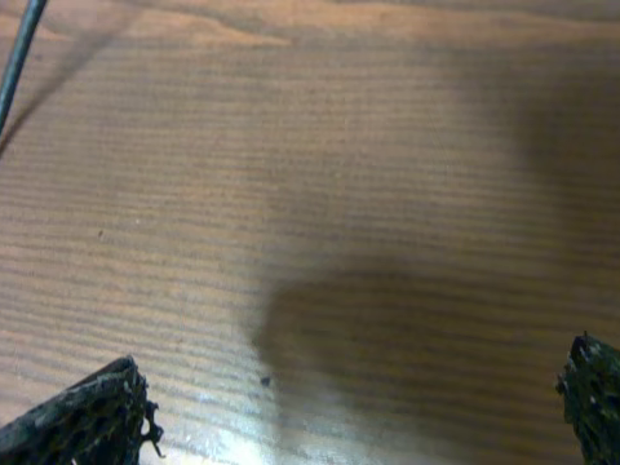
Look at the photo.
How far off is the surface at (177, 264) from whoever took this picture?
The surface at (177, 264) sits about 15.4 cm away.
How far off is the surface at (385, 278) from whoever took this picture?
The surface at (385, 278) sits about 13.7 cm away.
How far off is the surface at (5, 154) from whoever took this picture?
The surface at (5, 154) sits about 18.3 cm away.
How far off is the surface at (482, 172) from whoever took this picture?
The surface at (482, 172) sits about 13.8 cm away.
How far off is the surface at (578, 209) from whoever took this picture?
The surface at (578, 209) sits about 12.9 cm away.
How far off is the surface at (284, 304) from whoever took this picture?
The surface at (284, 304) sits about 14.3 cm away.
